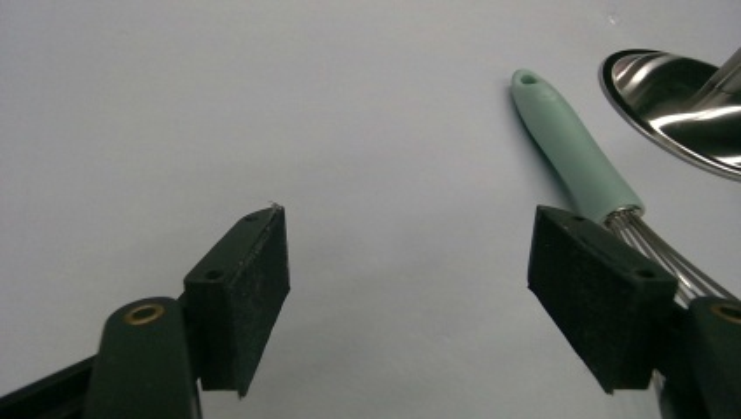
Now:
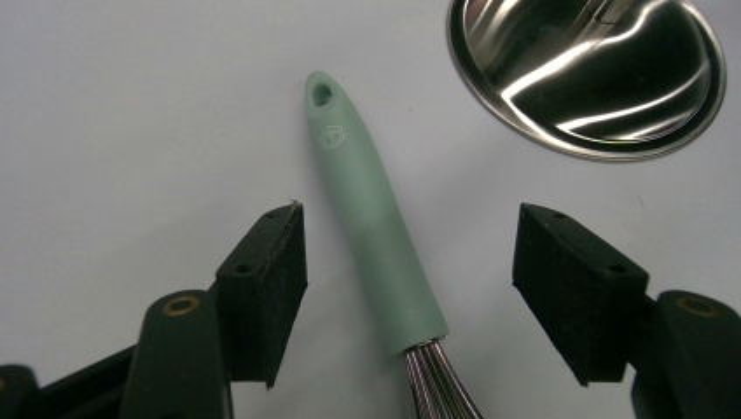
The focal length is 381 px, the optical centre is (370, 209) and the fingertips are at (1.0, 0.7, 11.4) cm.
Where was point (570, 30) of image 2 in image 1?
[699, 92]
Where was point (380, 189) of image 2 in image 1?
[582, 130]
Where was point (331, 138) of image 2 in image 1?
[542, 98]
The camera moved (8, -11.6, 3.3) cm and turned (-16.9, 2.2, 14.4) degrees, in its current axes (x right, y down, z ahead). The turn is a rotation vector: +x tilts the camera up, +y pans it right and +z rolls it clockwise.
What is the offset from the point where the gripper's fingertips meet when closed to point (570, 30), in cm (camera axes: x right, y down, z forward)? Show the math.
Same point in image 1: (699, 92)
Lens distortion: small
Corrected for the turn = (699, 92) rotated by (16.9, -2.2, -14.4) degrees = (672, -135)
Shift in y = -135 - 30 = -165 px
Pixels from centre = -135 - 209 = -344 px
Depth = (focal length · move down - pixels from centre · move ahead) / shift = (381 · (-11.6) - (-344) · 3.3) / (-165) = (-4419.6 - (-1135.2)) / (-165) = -3284.4 / (-165) = 19.9 cm
Right of the camera ≈ 10.6 cm
Down from the camera ≈ -9.5 cm
From the fingertips = (right, down, depth) - fingertips = (10.6, -9.5, 19.9) - (1.0, 0.7, 11.4) = (9.6, -10.2, 8.5) cm
Between the fingers? no
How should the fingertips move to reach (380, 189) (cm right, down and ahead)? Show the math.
Same point in image 1: (582, 130)
Lens distortion: small
Corrected for the turn = (582, 130) rotated by (16.9, -2.2, -14.4) degrees = (546, -52)
Shift in y = -52 - 189 = -241 px
Pixels from centre = -52 - 209 = -261 px
Depth = (focal length · move down - pixels from centre · move ahead) / shift = (381 · (-11.6) - (-261) · 3.3) / (-241) = (-4419.6 - (-861.3)) / (-241) = -3558.3 / (-241) = 14.8 cm
Right of the camera = (x - centre x) · depth / focal length = (380 - 370) · 14.8 / 381 = 0.4 cm
Down from the camera = (y - centre y) · depth / focal length = (189 - 209) · 14.8 / 381 = -0.8 cm
From the fingertips = (right, down, depth) - fingertips = (0.4, -0.8, 14.8) - (1.0, 0.7, 11.4) = (-0.6, -1.5, 3.4) cm
Between the fingers? no
